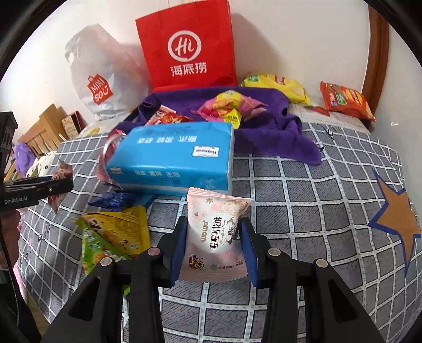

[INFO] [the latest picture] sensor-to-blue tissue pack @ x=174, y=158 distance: 0.163 metres
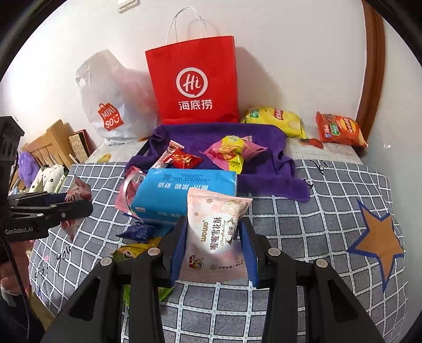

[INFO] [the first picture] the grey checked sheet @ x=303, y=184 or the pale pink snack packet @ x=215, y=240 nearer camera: the pale pink snack packet
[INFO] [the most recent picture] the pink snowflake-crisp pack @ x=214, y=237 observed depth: 0.101 metres
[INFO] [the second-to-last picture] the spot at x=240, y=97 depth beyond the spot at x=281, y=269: 0.167 metres
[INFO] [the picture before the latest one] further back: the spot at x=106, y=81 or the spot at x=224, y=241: the spot at x=106, y=81
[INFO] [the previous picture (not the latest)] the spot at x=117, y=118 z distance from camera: 0.401 metres
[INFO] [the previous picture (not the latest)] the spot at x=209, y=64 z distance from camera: 0.312 metres
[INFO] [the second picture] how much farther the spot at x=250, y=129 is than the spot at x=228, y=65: 0.103 metres
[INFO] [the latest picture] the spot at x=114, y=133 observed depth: 0.447 metres
